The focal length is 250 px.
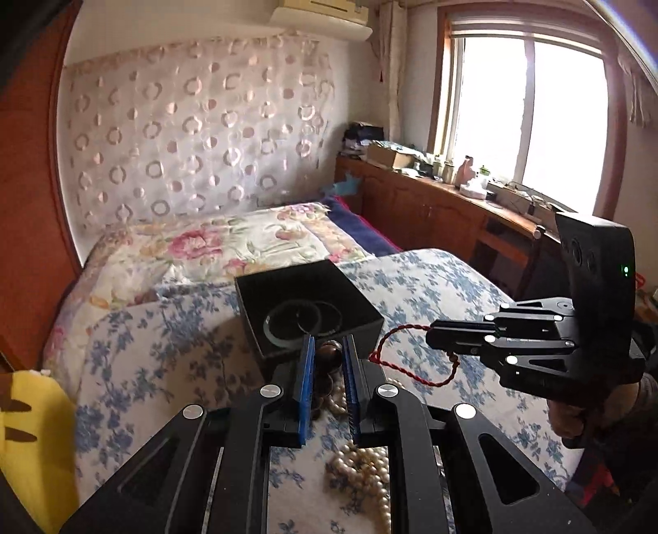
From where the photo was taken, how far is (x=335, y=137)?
206.6cm

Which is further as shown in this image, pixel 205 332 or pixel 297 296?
pixel 297 296

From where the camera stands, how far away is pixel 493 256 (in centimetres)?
138.1

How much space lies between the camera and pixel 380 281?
1.329 feet

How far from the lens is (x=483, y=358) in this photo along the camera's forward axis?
0.140 metres

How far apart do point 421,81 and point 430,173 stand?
877 millimetres

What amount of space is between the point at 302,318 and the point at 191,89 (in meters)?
2.005

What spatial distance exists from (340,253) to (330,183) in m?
1.477

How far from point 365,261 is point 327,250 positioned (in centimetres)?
63.8

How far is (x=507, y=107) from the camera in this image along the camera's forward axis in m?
1.133

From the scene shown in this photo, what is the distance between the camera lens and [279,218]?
52.16 inches

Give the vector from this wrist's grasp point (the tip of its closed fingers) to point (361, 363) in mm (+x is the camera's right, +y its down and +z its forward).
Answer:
(13, -1, -34)

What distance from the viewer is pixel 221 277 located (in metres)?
0.833

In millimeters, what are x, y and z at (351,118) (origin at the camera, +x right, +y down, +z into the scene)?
(217, -1516, 2021)

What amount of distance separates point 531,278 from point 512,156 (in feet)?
3.829

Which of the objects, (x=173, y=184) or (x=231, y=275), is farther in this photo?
(x=173, y=184)

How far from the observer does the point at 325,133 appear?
199.2cm

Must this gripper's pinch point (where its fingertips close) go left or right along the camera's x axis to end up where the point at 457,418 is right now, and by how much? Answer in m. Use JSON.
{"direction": "right", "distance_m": 0.040}

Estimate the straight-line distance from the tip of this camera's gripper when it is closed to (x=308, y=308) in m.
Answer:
0.179

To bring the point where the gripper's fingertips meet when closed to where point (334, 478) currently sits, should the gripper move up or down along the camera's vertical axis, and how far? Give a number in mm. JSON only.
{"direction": "down", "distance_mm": 130}

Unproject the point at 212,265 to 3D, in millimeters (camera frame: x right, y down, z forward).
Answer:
(-447, -52, 902)

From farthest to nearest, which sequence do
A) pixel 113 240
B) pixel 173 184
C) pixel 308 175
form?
pixel 308 175 > pixel 173 184 > pixel 113 240

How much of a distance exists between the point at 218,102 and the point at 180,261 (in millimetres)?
1392

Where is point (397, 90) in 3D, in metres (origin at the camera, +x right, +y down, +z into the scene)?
(0.603, -1.645, 1.694)

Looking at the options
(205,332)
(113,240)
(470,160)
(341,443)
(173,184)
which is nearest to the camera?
(341,443)

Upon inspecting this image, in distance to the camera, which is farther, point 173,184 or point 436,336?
point 173,184

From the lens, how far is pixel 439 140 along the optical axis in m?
1.703
